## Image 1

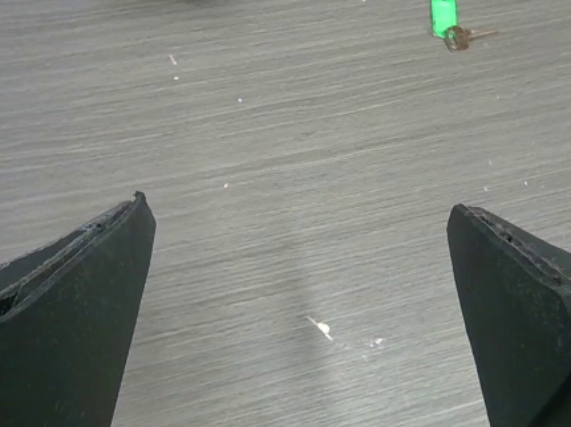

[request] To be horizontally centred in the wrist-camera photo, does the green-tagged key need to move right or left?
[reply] left
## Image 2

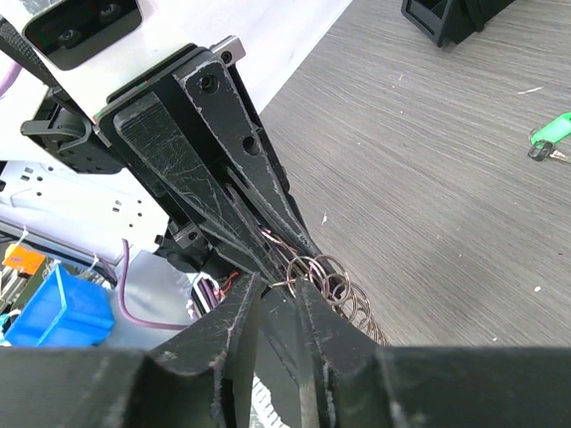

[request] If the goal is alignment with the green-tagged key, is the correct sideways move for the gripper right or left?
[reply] right
